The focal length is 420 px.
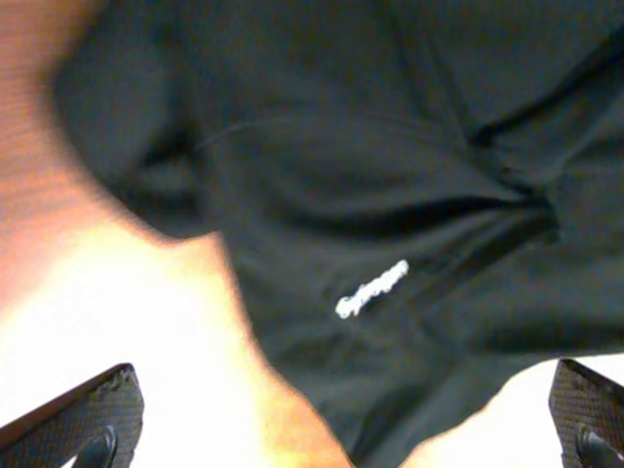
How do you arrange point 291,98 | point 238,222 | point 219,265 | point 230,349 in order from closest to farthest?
point 291,98, point 238,222, point 219,265, point 230,349

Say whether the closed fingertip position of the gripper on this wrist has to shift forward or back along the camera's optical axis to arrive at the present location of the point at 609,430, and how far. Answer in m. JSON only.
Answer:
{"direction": "back", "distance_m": 0.025}

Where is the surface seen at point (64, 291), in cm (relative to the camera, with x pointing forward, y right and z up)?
(28.3, -15.8, -3.7)

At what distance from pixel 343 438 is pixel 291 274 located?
14.9 cm

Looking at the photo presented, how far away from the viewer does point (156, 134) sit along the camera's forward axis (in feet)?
0.759

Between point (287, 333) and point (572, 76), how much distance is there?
23.3 cm

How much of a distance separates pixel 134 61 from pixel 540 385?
362mm

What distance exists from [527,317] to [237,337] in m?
0.209

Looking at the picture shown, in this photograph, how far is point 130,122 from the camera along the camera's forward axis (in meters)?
0.226

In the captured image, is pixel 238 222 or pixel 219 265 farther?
pixel 219 265

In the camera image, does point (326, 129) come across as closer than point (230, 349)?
Yes

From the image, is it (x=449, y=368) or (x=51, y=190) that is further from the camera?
(x=449, y=368)

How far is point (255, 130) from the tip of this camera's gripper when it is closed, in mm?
158

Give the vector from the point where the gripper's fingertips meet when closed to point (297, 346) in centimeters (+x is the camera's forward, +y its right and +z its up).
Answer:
(19.7, -1.7, -4.3)

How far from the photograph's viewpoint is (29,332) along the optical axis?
295 mm

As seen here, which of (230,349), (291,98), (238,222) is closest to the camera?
(291,98)

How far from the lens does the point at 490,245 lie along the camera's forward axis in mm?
246

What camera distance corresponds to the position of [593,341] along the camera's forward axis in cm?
30.2

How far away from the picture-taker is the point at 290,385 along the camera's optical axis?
0.987ft

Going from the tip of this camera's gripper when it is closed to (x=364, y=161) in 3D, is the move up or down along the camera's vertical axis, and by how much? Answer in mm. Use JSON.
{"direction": "up", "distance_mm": 73}

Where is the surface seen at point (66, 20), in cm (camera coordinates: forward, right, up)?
(22.3, -12.3, 10.8)

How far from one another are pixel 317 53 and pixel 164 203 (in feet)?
0.400

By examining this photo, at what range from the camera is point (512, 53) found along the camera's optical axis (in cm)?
22.2

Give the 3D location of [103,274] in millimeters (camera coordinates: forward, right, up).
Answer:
(279, -131, -26)

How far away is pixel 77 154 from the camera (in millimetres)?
234

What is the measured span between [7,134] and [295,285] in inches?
7.12

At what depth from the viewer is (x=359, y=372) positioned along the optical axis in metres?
0.302
